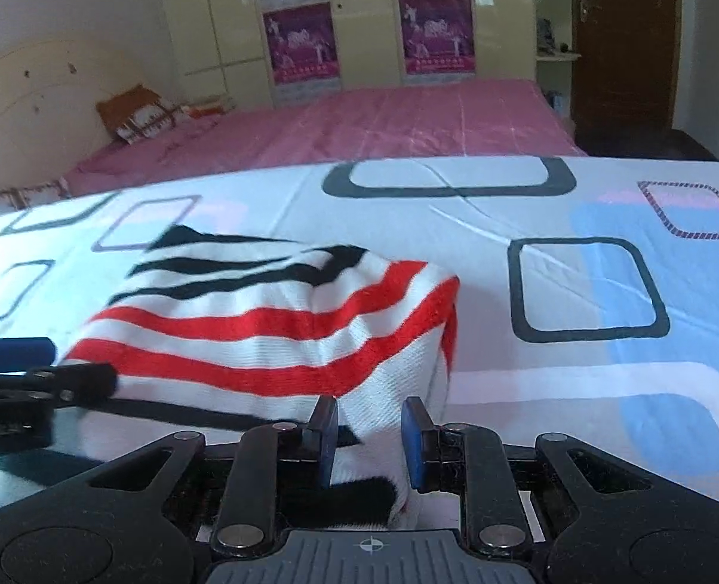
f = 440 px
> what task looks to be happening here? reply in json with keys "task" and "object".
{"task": "folding or handling a garment", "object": "striped knit garment"}
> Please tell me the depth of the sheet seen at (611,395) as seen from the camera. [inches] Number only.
8.0
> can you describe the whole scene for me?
a striped knit garment in white, red and black lies folded on a pale surface printed with rounded rectangles, with black gripper jaws in front of it. behind it there's a bed with a pink cover and a patterned cushion. two purple-pink posters hang on the pale cabinets at the back, and there's a brown door on the right.
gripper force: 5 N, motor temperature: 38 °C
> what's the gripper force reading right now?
5 N
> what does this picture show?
a black gripper reaching toward a folded striped knit garment on a patterned cloth, in what looks like a bedroom.
